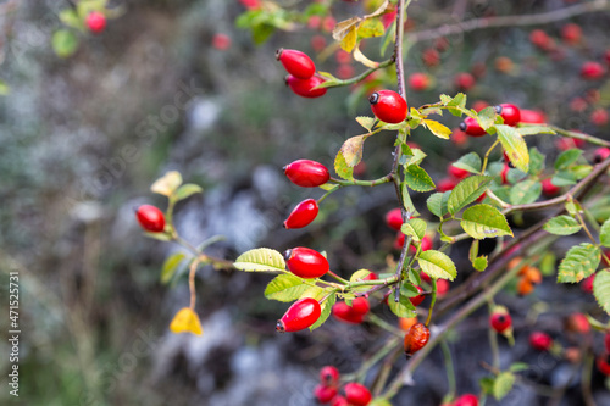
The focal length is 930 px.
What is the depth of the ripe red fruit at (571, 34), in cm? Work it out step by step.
Edges: (572, 23), (572, 44)
Actual size ≈ 2.2 cm
Size in the image = 44 - 23 = 21 px
Depth = focal length × actual size / size in the image = 930 × 2.2 / 21 = 97.4 cm
